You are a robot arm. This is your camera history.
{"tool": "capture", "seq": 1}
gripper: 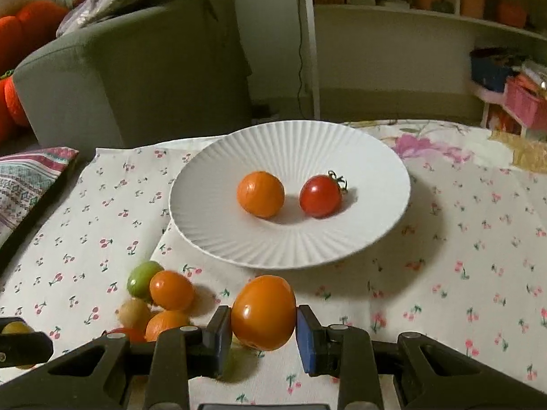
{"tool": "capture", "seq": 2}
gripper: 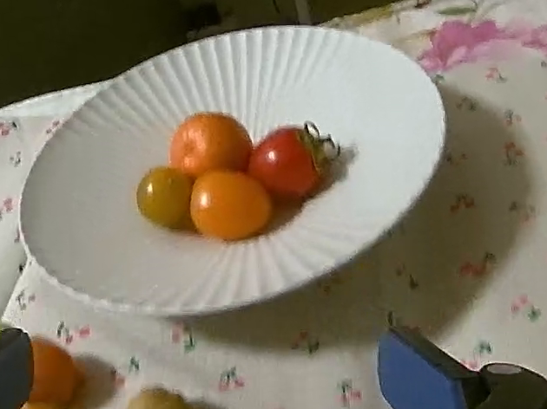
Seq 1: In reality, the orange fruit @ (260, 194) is 0.04 meters wide.
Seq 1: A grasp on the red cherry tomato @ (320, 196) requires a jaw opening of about 0.04 meters.
